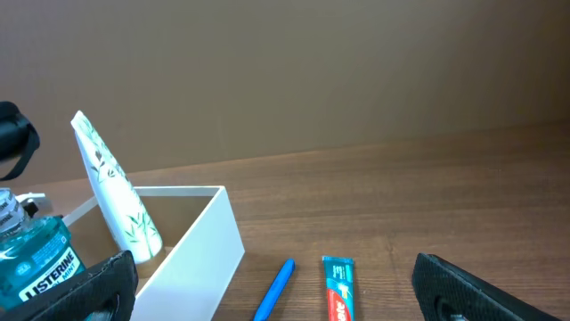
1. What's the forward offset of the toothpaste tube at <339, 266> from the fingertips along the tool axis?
16.9 cm
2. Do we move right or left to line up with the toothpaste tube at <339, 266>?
Right
